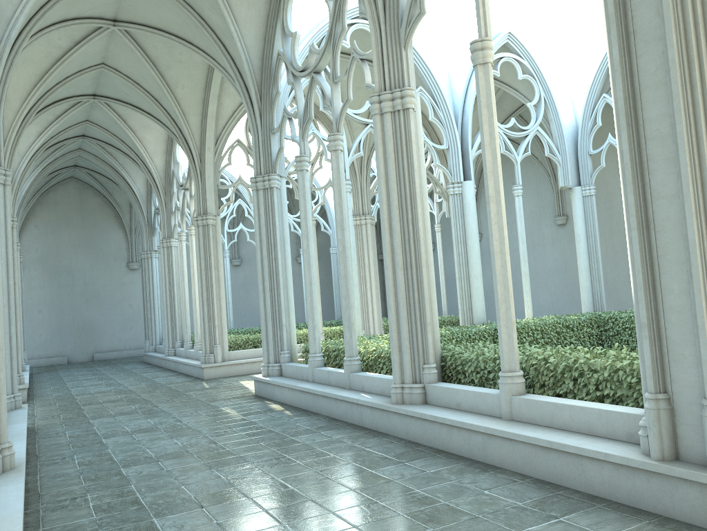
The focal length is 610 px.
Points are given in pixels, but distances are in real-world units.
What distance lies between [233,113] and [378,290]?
20.9 ft

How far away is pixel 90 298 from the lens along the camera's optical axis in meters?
25.9

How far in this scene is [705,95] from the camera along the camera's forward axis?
3.90m

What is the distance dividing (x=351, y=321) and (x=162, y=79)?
8676 millimetres

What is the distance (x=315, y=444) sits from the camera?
7.00 meters

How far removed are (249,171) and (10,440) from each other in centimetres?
2142

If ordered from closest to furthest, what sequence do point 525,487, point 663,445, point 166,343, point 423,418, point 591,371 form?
point 663,445, point 525,487, point 591,371, point 423,418, point 166,343

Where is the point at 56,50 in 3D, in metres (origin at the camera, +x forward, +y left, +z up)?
(12.99, 6.31, 4.56)

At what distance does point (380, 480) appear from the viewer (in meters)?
5.38

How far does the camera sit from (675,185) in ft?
13.3

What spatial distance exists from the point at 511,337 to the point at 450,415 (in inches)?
42.2

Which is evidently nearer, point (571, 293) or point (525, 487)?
point (525, 487)

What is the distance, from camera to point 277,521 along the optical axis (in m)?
4.54

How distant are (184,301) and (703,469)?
1595 centimetres

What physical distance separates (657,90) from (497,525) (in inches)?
123

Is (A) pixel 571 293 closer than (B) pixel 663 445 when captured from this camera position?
No

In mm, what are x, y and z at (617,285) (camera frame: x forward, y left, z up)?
(19676, -8487, -655)

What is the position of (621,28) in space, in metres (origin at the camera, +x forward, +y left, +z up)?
(4.33, -1.90, 1.67)

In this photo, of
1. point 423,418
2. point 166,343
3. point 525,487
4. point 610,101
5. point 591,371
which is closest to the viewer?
point 525,487

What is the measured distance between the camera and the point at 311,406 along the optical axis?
9.22 metres

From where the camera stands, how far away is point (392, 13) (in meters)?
7.44

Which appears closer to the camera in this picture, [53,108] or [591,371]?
[591,371]

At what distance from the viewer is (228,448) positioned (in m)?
7.13
